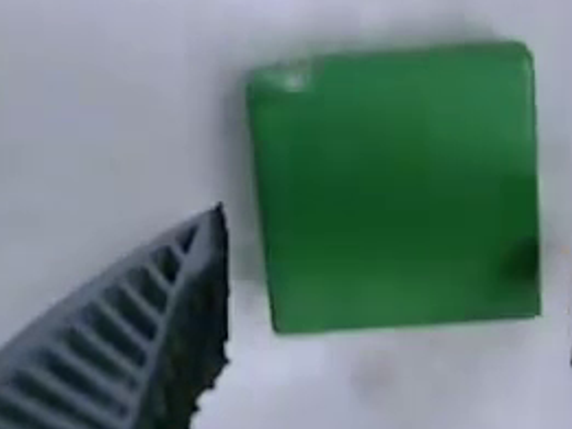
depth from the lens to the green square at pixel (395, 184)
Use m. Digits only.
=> 0.124
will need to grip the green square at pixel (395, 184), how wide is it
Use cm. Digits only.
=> 3.6
